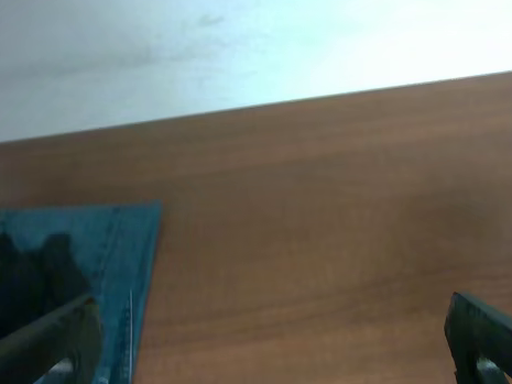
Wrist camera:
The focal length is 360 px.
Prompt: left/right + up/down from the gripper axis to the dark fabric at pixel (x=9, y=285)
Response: 29.5 centimetres to the left and 19.8 centimetres down

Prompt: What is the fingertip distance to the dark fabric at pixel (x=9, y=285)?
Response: 42.4 centimetres

